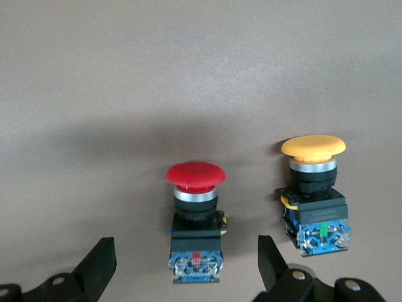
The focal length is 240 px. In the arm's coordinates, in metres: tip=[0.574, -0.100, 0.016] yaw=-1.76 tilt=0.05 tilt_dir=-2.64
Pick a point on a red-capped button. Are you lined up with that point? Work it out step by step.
Red-capped button: at (194, 210)
Spot straight below the gripper: (186, 240)
Gap right in the image ≈ 0.006 m
Gap up in the image ≈ 0.023 m
Image right, in the arm's axes = (cos(yaw), sin(yaw)) = (cos(-1.76), sin(-1.76)) = (-0.188, -0.982)
Image up, in the arm's axes = (-sin(yaw), cos(yaw)) = (0.982, -0.188)
Move = gap right * image right + gap up * image up = 0.006 * (-0.188, -0.982) + 0.023 * (0.982, -0.188) = (0.021, -0.010) m
New position = tip + move = (0.574, -0.100) + (0.021, -0.010) = (0.595, -0.110) m
Distance to move = sqrt(0.021^2 + (-0.010)^2) = 0.023 m
Lined up (within 0.02 m)? 0.023 >= 0.02, so no
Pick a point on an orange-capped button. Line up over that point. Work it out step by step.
Orange-capped button: at (314, 192)
Spot straight below the gripper: (186, 240)
Gap right in the image ≈ 0.082 m
Gap up in the image ≈ 0.034 m
Image right, in the arm's axes = (cos(yaw), sin(yaw)) = (cos(-1.76), sin(-1.76)) = (-0.188, -0.982)
Image up, in the arm's axes = (-sin(yaw), cos(yaw)) = (0.982, -0.188)
Move = gap right * image right + gap up * image up = 0.082 * (-0.188, -0.982) + 0.034 * (0.982, -0.188) = (0.018, -0.087) m
New position = tip + move = (0.574, -0.100) + (0.018, -0.087) = (0.592, -0.187) m
Distance to move = sqrt(0.018^2 + (-0.087)^2) = 0.089 m
Lined up already (within 0.02 m)? 0.089 >= 0.02, so no
